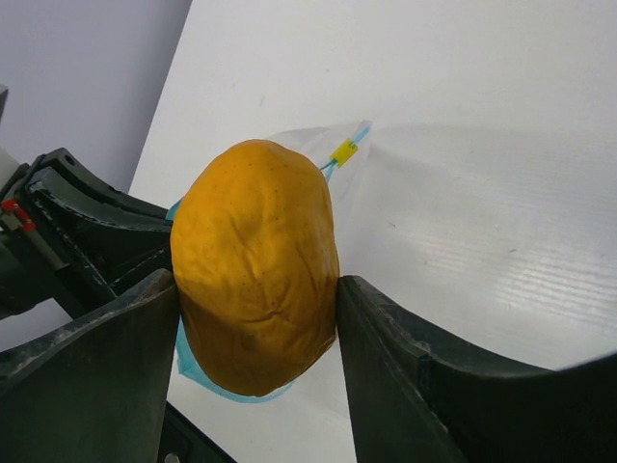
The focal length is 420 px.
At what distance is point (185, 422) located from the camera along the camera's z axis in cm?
51.8

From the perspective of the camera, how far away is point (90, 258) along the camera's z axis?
230mm

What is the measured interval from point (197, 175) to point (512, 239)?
0.43m

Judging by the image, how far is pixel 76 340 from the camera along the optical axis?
7.7cm

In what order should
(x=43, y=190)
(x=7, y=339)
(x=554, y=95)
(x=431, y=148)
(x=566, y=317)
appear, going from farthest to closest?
1. (x=7, y=339)
2. (x=431, y=148)
3. (x=554, y=95)
4. (x=566, y=317)
5. (x=43, y=190)

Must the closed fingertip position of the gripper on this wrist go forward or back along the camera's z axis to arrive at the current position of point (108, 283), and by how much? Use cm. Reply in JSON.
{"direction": "forward", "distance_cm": 9.3}

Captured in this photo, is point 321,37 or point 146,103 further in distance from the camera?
point 146,103

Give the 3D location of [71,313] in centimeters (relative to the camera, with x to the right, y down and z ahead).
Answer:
(-14.2, 4.9, 23.5)

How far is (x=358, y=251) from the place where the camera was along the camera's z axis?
434mm

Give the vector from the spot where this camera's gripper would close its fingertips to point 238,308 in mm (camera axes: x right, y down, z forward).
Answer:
(-2, 4, -31)

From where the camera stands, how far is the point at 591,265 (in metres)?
0.33

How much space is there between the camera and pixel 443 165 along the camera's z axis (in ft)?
1.32

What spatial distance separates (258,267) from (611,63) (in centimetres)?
36.9

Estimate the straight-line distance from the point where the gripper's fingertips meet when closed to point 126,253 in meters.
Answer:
0.13

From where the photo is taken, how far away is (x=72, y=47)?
24.81 inches

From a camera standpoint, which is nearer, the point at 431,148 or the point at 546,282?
the point at 546,282

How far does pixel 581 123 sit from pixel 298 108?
297 mm

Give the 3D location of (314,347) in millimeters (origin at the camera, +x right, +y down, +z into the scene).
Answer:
(2, 35, 127)

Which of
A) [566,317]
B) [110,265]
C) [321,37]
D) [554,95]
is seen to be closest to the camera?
[110,265]

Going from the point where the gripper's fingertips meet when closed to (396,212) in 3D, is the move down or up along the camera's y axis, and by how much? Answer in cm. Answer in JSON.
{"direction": "up", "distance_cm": 3.6}

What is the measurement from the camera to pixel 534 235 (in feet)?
1.15

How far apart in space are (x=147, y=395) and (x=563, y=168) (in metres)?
0.36

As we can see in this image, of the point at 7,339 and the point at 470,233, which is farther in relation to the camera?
the point at 7,339

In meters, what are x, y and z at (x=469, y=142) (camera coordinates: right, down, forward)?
(0.146, -0.082, 0.395)

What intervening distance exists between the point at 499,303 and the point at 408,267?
0.08 metres

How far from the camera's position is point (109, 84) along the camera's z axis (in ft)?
2.25

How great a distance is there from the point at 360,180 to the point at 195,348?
0.34 metres
